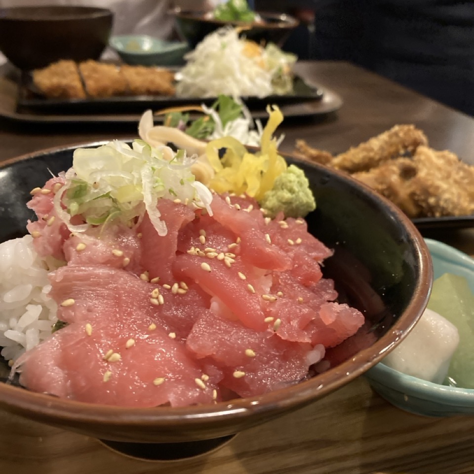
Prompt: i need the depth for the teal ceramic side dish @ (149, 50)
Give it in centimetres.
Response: Roughly 77.1 cm.

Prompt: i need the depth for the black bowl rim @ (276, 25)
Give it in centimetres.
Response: Roughly 75.8 cm.

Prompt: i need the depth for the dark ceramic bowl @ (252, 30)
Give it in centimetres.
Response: Roughly 75.4 cm.

